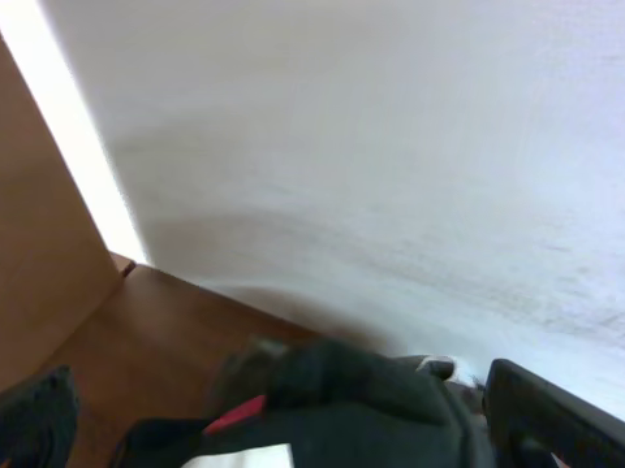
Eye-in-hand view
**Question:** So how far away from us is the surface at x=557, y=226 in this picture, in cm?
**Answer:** Around 24.3 centimeters.

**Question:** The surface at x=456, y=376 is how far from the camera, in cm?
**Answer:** Roughly 34.8 centimeters from the viewpoint.

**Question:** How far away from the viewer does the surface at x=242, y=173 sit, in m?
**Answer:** I'd say 0.316 meters.

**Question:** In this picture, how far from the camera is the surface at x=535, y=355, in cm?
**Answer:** Approximately 31.8 centimeters.

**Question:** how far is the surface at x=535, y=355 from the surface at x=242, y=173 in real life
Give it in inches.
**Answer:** Roughly 10.0 inches in a straight line.

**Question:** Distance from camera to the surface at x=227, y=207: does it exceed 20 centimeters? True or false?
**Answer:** true

